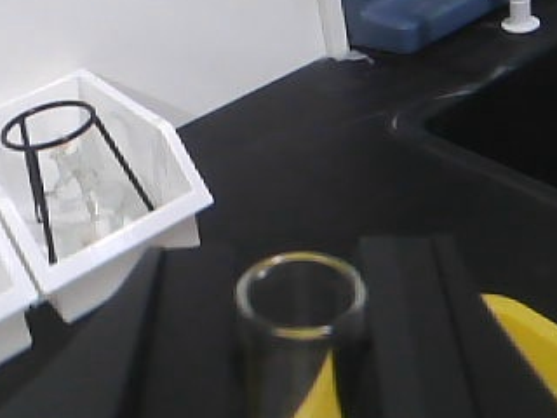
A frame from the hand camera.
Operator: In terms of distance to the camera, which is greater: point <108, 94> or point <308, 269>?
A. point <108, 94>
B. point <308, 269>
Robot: A
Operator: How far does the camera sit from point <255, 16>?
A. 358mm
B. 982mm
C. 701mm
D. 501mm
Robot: B
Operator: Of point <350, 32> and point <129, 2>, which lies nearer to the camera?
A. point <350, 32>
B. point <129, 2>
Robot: B
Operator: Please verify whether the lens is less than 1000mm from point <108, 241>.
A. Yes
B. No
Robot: A
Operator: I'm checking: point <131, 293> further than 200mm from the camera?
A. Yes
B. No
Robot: B
